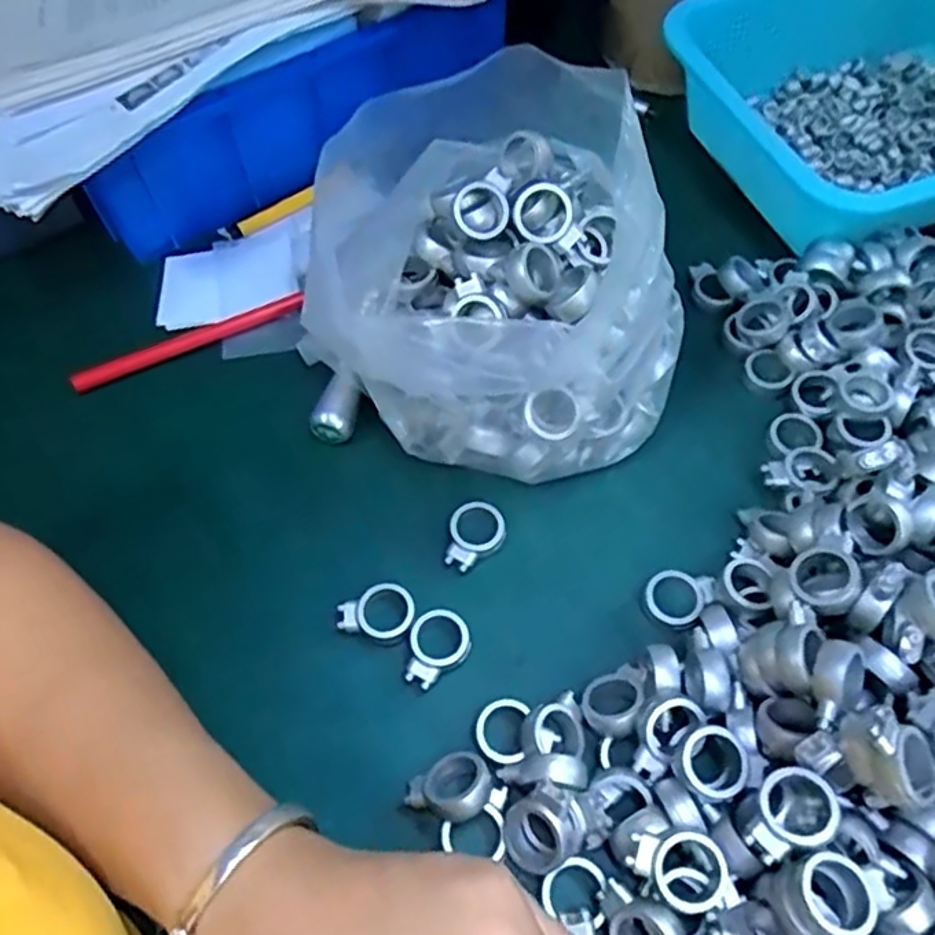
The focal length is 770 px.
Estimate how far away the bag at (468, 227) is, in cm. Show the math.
Opposite edges: (518, 46), (520, 482)
Real size ≈ 20.7 cm
Size in pixels = sqrt((520 - 518)^2 + (482 - 46)^2) = 436 px
Depth = focal length * real size / size in pixels = 770 * 20.7 / 436 = 36.6 cm
